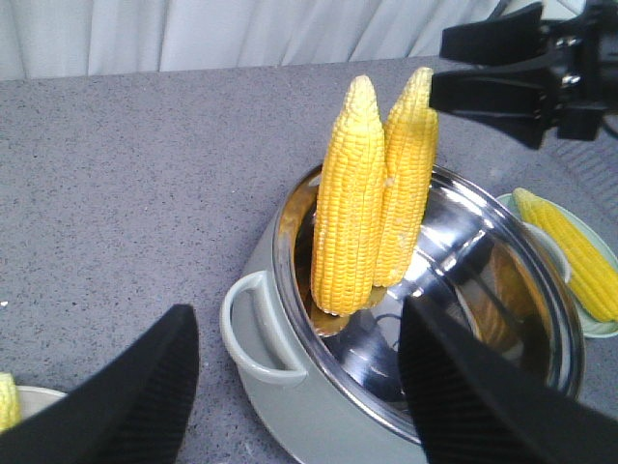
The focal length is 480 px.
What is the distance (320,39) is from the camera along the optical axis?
0.698 m

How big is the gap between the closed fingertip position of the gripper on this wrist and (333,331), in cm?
28.0

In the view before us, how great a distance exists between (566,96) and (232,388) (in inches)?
12.22

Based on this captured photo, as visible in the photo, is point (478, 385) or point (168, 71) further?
point (168, 71)

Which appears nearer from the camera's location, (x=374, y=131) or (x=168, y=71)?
(x=374, y=131)

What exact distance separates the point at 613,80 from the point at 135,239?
1.245ft

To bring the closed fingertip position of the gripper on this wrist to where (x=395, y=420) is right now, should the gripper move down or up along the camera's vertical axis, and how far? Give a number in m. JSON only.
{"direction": "down", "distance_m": 0.085}

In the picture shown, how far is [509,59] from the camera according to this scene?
35.6 cm

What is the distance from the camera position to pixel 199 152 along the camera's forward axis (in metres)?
0.534

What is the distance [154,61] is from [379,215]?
1.238 ft

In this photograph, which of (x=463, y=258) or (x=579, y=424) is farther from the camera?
(x=463, y=258)

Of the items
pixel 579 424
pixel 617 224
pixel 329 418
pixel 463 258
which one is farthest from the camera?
pixel 617 224

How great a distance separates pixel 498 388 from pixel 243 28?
1.953 feet

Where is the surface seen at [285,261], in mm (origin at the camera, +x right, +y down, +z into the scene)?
(-8, 32, 309)

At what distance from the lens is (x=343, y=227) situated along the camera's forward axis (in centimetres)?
34.3

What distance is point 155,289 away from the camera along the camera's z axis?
1.368 feet

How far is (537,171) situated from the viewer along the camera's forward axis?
726mm

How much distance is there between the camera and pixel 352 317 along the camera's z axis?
0.409 m

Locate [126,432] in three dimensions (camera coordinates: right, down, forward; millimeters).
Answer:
(-25, 33, 72)

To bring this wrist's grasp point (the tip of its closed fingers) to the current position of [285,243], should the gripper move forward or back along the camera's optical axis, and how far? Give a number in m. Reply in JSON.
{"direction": "forward", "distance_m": 0.198}

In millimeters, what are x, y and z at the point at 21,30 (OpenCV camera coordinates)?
(-280, -186, 489)

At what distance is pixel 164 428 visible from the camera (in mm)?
93

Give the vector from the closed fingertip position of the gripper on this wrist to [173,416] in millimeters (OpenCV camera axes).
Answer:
(-25, 11, -23)

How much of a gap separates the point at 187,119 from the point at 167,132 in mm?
35

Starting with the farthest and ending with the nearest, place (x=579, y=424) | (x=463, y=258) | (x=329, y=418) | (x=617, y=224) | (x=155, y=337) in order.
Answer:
(x=617, y=224) → (x=463, y=258) → (x=329, y=418) → (x=155, y=337) → (x=579, y=424)

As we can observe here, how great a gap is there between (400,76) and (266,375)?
0.619 m

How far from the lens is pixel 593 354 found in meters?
0.531
